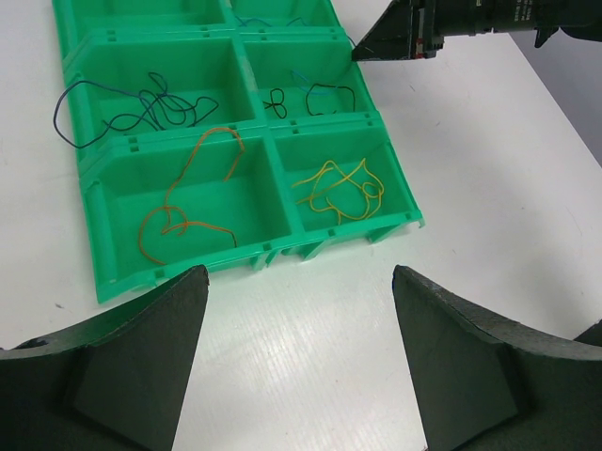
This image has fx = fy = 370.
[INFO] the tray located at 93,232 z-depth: 13 in
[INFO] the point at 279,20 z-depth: 20 in
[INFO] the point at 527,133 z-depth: 23 in
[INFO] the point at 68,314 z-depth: 13 in
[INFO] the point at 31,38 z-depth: 16 in
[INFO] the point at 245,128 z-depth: 14 in
